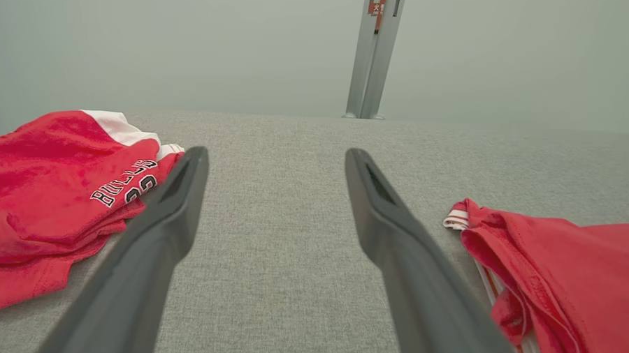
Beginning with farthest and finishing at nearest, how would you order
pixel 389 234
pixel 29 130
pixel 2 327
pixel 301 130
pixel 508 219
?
1. pixel 301 130
2. pixel 29 130
3. pixel 508 219
4. pixel 2 327
5. pixel 389 234

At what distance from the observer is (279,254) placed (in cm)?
27.5

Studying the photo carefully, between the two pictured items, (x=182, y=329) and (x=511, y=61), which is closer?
(x=182, y=329)

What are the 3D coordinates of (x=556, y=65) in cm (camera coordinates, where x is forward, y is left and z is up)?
(80.0, -53.5, 24.9)

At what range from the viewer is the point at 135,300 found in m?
0.06

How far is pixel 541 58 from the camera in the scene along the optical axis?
786 millimetres

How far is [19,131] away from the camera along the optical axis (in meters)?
0.30

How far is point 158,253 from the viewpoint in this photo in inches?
2.77

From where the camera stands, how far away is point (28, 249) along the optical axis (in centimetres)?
20.8

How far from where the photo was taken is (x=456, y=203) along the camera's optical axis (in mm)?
336

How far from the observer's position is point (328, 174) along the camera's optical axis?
366 mm

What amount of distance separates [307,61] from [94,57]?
0.48m

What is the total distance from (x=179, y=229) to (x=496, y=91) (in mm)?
894

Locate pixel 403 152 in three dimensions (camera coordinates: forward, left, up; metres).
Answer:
(0.425, -0.105, 0.030)

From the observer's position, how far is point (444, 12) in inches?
27.73

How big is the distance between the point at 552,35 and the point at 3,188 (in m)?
0.98

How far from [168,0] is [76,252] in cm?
58.1

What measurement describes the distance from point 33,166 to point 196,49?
18.66 inches

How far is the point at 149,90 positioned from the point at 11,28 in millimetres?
323

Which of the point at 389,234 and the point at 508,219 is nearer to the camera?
the point at 389,234

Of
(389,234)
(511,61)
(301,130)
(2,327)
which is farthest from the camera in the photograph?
(511,61)

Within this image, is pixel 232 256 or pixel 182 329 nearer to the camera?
pixel 182 329

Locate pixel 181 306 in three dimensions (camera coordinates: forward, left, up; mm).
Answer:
(230, 91, -90)
